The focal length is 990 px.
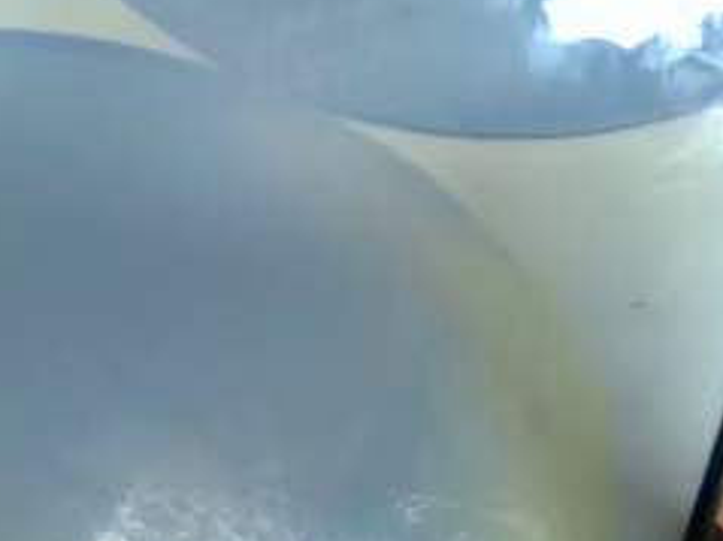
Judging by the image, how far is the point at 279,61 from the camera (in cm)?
6.4

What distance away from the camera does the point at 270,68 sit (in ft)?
0.209

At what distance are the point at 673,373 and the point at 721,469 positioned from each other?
0.037 feet

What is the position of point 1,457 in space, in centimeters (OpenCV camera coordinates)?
(-2.8, 1.5, 7.5)

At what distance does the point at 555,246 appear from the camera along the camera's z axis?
7.3 cm

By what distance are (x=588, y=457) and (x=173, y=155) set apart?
0.135 feet

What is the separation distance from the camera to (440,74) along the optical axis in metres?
0.066

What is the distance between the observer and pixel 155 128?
2.54 inches

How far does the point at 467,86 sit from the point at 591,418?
2.9cm

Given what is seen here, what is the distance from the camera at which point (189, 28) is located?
6.2 centimetres

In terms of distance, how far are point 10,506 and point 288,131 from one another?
39mm

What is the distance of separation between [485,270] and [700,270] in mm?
16

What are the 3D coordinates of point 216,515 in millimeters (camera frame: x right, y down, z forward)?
(-12, 20, 80)

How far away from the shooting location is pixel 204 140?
0.214ft

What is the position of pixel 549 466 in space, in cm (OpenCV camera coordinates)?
(1.5, 1.6, 8.2)

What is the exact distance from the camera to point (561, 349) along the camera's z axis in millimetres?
77

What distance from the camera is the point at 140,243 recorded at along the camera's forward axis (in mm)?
68
